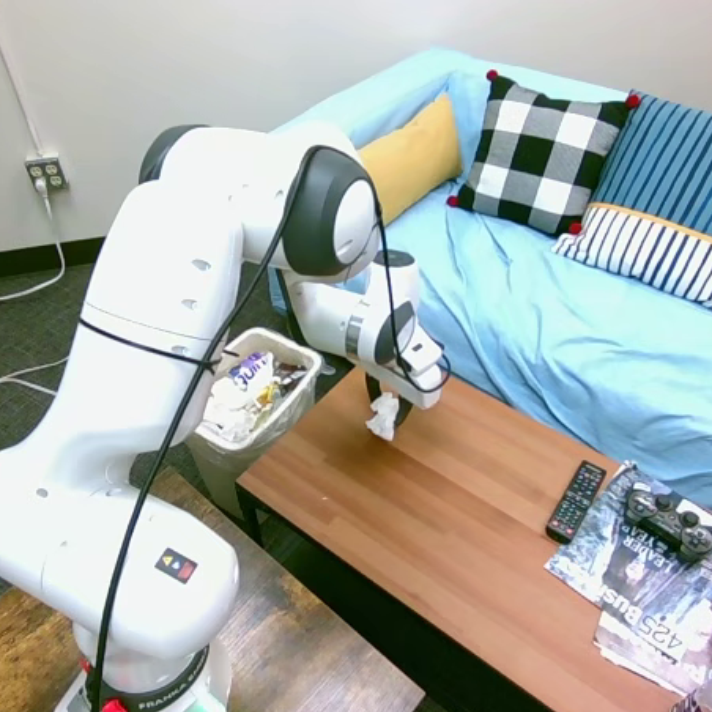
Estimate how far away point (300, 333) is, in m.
0.918
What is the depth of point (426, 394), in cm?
100.6
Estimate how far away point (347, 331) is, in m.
0.887
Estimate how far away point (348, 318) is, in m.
0.885
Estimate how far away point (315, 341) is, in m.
0.917
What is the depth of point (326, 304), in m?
0.901
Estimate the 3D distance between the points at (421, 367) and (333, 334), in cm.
16.8
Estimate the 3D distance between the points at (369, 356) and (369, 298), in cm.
8.4
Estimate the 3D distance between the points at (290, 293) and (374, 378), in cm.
32.9
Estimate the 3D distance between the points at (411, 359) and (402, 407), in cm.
13.8
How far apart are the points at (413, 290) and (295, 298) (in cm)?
19.5
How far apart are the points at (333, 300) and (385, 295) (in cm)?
7.6
